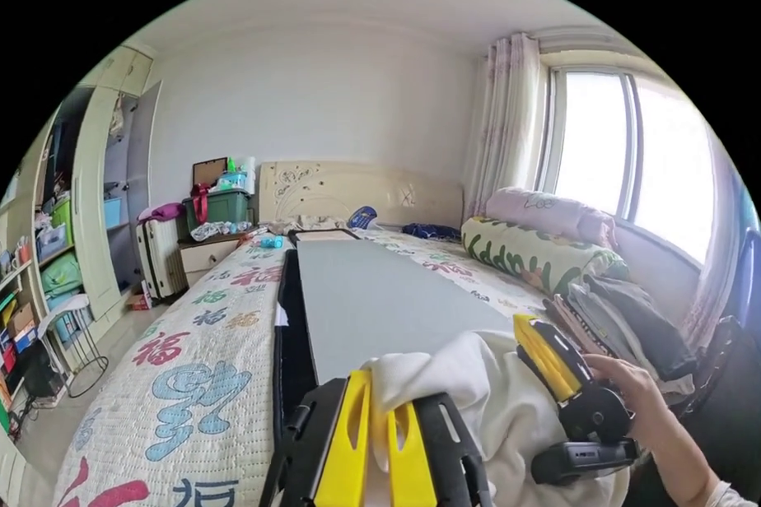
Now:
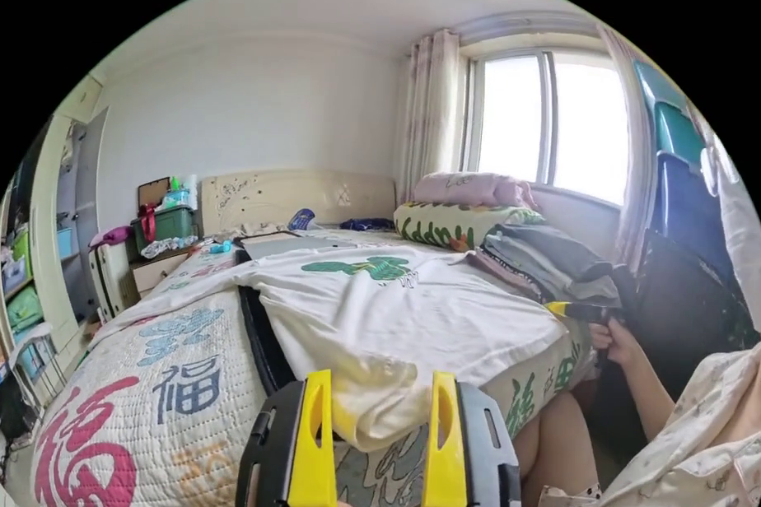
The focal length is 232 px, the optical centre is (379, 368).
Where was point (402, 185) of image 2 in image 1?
[472, 193]
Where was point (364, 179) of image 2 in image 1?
[432, 182]
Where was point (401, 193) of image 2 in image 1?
[470, 201]
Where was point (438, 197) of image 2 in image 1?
[514, 217]
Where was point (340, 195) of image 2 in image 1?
[405, 196]
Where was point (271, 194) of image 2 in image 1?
[333, 187]
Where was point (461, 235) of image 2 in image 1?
[536, 268]
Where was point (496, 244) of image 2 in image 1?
[580, 298]
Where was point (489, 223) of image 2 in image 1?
[569, 261]
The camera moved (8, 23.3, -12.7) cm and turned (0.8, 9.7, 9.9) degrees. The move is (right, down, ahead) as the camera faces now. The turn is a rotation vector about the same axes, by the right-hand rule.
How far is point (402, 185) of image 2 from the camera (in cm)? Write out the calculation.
In image 1: (472, 193)
Lens distortion: too large to triangulate
Estimated depth: about 312.6 cm
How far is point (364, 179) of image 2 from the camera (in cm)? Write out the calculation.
In image 1: (432, 182)
Lens distortion: too large to triangulate
Estimated depth: about 316.7 cm
